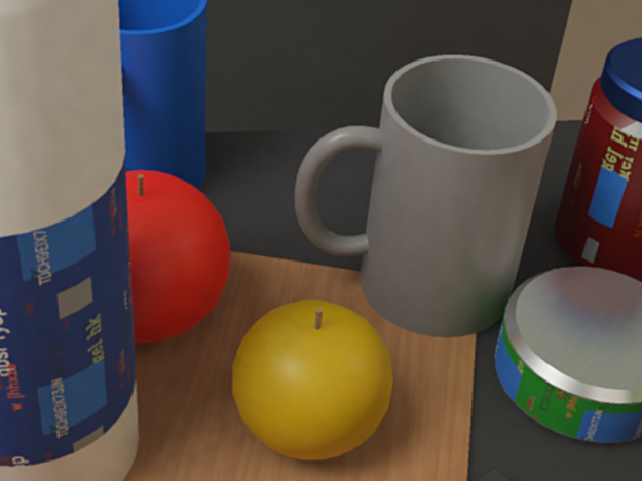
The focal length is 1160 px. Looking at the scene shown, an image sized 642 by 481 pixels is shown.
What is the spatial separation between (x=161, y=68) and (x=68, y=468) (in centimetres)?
20.6

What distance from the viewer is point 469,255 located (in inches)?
20.54

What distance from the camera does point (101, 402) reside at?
435 millimetres

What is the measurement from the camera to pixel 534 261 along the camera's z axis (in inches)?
23.89

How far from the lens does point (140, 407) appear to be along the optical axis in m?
0.510

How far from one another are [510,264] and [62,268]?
23.7cm

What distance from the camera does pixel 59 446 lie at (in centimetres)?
43.3

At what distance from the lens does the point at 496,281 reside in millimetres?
541

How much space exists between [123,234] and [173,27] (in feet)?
0.566

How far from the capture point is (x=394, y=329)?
0.558 meters

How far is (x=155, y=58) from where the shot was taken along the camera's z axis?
0.552 meters

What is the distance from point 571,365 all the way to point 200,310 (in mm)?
164

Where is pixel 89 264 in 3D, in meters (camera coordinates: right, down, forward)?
(-0.078, 0.008, 0.387)

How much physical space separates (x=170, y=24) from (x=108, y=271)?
0.244 metres

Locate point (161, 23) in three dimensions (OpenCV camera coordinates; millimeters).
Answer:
(-84, -115, 611)

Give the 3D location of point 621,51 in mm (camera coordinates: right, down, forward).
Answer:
(143, -90, 555)

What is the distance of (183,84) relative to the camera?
1.876ft
